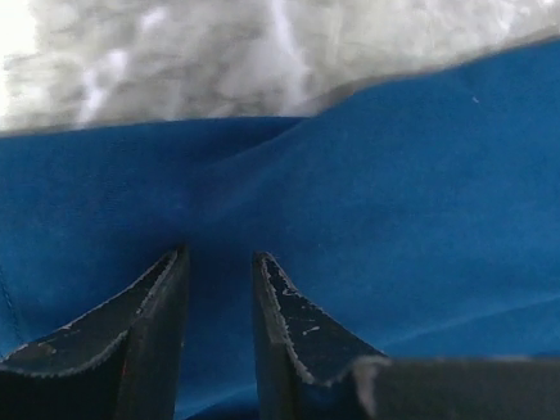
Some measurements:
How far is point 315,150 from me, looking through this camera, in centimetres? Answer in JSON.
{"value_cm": 14.9}

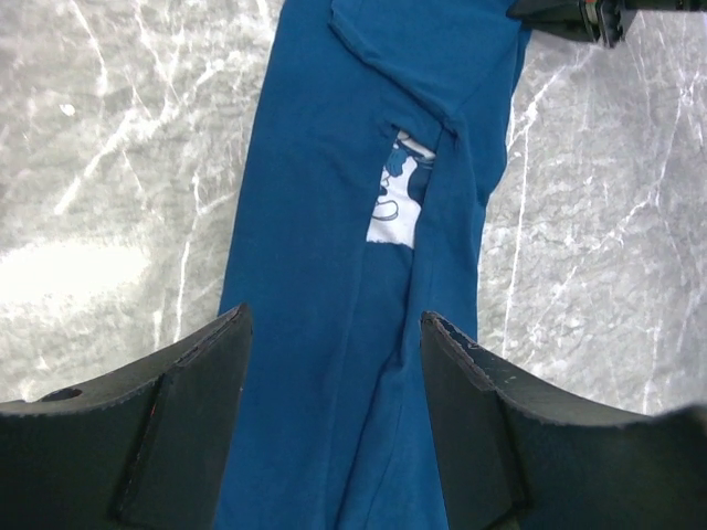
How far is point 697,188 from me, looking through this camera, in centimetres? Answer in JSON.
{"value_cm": 56.0}

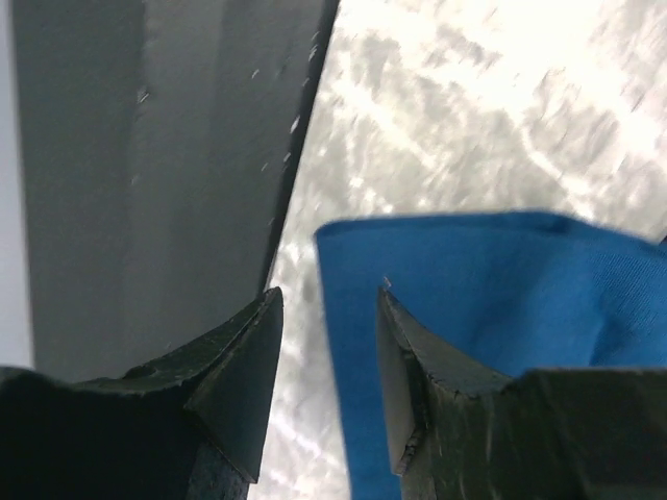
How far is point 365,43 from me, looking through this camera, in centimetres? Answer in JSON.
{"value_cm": 14.4}

